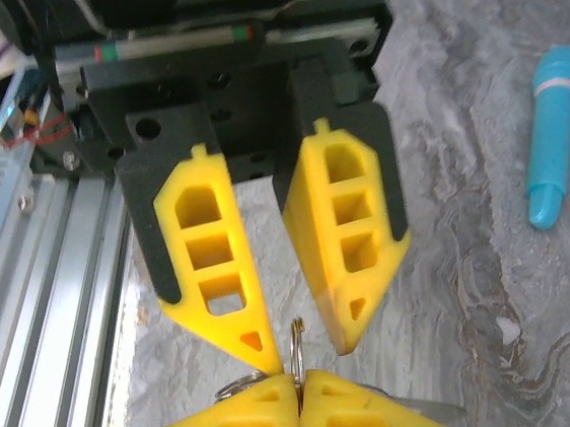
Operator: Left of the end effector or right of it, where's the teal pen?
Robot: right
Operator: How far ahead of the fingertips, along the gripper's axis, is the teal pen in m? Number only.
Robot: 0.315
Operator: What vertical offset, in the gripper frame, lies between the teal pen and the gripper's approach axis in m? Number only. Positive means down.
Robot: -0.007
